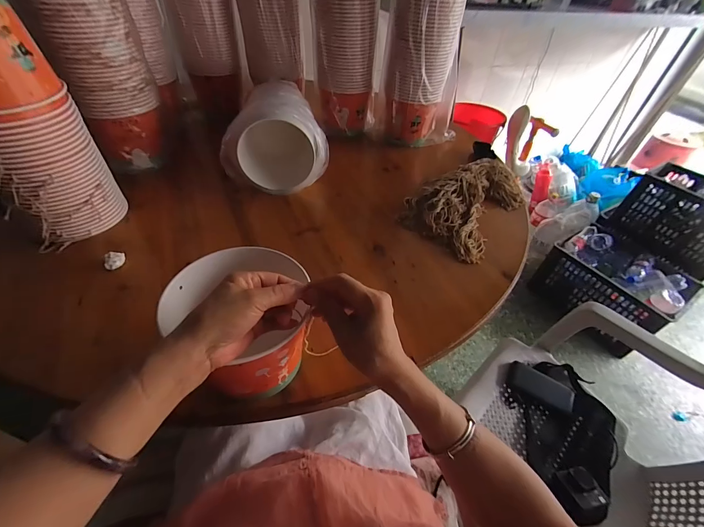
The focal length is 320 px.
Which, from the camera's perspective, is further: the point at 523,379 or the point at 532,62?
the point at 532,62

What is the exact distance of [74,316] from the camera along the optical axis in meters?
0.47

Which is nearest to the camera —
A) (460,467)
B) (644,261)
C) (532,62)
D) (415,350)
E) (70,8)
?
(460,467)

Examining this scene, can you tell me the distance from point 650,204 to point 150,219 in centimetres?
186.3

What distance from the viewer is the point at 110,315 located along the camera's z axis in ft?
1.60

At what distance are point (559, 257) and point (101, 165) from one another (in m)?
1.65

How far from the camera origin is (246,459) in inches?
18.64

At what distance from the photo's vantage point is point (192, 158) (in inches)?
40.16

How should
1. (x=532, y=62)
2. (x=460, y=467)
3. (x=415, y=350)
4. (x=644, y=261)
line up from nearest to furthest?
(x=460, y=467) < (x=415, y=350) < (x=644, y=261) < (x=532, y=62)

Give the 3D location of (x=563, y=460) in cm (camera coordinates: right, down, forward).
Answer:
(49.4, 46.1, 74.0)

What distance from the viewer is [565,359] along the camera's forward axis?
134.2 cm

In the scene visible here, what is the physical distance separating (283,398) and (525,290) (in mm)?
1527

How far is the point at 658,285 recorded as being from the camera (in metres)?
1.29

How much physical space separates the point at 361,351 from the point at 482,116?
5.586 feet

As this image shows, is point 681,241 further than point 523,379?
Yes

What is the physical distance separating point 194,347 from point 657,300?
1584 mm

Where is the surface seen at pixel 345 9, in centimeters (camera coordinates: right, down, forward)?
(-1.6, -59.2, 73.4)

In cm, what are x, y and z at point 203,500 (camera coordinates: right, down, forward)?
(-18.4, 29.5, 39.3)

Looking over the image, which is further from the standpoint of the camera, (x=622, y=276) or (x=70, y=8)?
(x=622, y=276)

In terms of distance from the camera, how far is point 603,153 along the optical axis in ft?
7.27

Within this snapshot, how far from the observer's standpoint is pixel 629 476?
0.69m

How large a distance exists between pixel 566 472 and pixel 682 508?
18.3 cm

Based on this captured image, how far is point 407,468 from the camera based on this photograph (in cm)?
52.2
